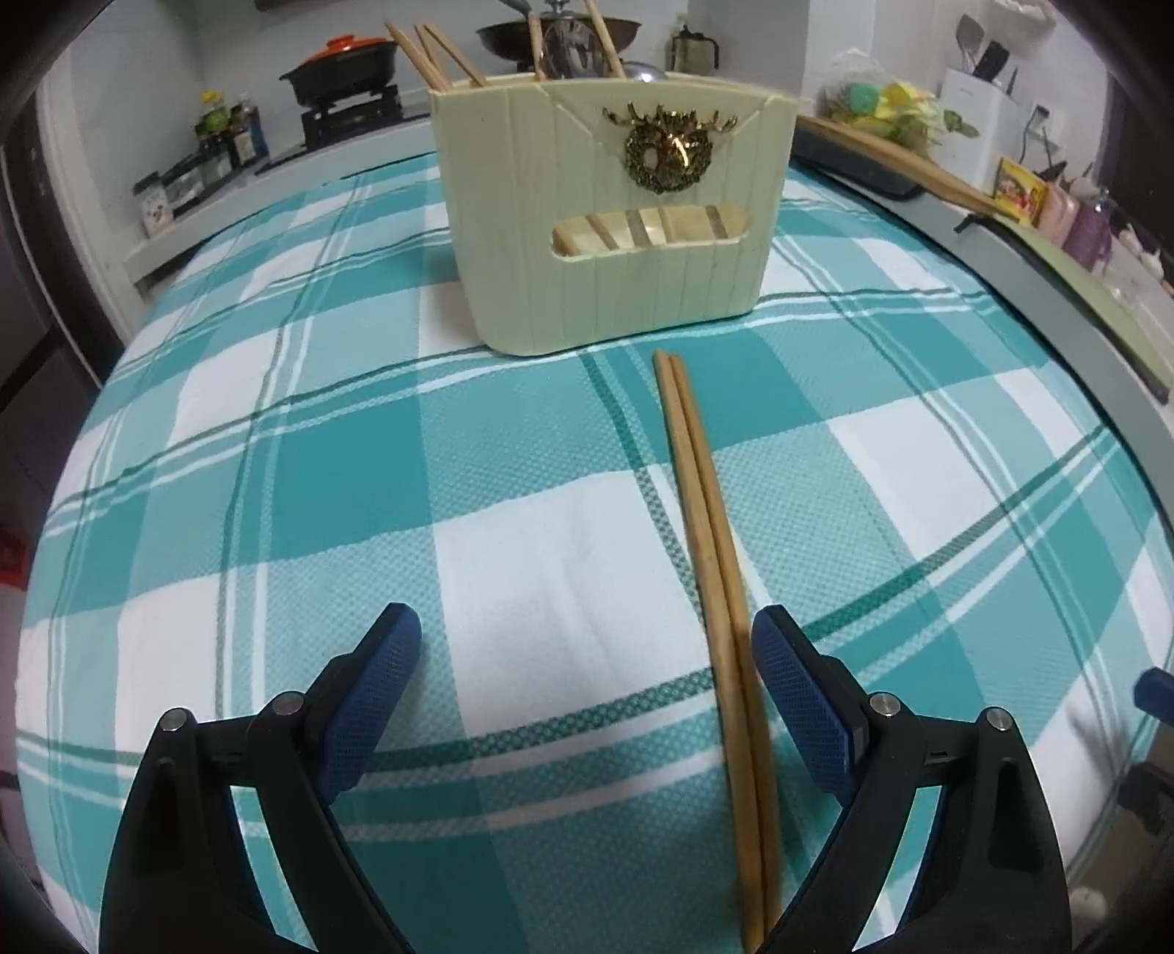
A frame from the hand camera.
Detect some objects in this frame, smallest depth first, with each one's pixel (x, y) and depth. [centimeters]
- wooden chopstick: [734, 732]; 10.7 cm
- white utensil container: [557, 246]; 16.6 cm

